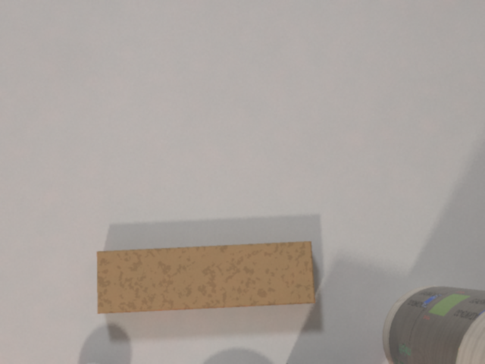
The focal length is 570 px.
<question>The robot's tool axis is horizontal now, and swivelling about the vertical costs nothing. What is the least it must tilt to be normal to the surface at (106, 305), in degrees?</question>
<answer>90°</answer>
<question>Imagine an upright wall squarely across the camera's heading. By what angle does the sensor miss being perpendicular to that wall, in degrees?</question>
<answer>8°</answer>
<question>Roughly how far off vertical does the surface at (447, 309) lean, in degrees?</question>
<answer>0°</answer>
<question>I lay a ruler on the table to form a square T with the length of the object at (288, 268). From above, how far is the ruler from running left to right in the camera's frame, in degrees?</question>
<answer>87°</answer>
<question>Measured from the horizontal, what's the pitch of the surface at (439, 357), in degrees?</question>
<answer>90°</answer>
